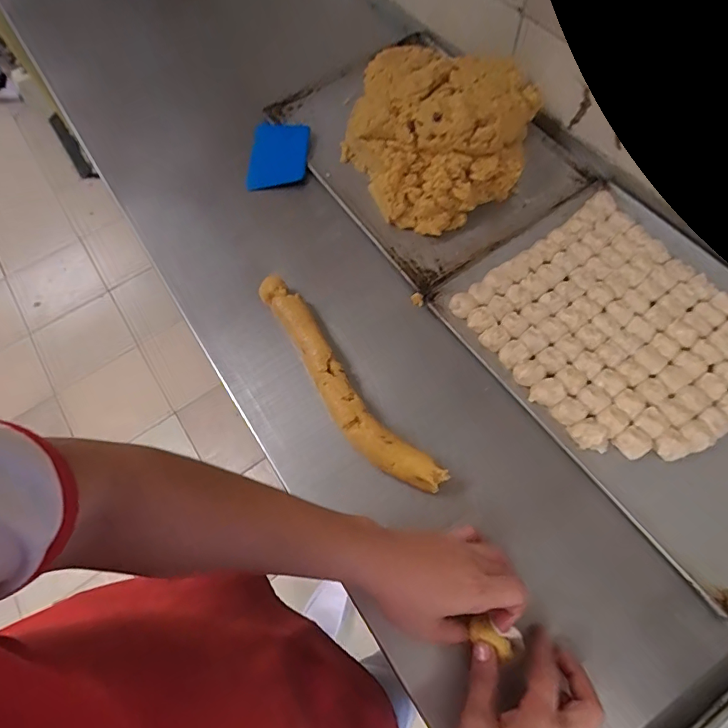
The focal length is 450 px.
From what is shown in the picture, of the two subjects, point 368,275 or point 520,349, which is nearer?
point 520,349

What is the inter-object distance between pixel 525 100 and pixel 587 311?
1.056ft

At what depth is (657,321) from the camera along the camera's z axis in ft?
1.79

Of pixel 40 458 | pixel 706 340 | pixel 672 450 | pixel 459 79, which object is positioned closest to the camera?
pixel 40 458

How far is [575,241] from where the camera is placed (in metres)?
0.60

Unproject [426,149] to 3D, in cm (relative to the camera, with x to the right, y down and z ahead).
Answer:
(8.4, -28.9, 61.0)

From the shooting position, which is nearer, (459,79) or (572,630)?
(572,630)

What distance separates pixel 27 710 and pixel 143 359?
1613 millimetres

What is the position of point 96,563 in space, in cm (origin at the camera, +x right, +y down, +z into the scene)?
(-18.1, 13.5, 30.6)

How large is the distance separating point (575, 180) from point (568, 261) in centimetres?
16.9

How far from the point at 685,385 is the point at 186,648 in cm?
55.6

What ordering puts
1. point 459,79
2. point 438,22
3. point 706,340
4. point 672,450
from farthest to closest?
1. point 438,22
2. point 459,79
3. point 706,340
4. point 672,450

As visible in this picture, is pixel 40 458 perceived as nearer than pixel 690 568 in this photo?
Yes

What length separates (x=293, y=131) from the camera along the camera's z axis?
76.0 cm

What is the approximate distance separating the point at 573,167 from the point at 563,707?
2.216 ft

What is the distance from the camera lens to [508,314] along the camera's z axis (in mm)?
561

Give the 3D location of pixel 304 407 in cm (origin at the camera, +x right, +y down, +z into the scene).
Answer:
(-7.1, 5.2, 54.3)

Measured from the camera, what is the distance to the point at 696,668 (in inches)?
16.27

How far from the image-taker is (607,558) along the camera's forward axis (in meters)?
0.46

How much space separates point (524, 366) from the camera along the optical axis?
527 mm

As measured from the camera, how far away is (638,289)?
1.858 feet

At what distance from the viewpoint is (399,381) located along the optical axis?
0.56m

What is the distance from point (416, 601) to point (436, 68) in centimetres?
68.2
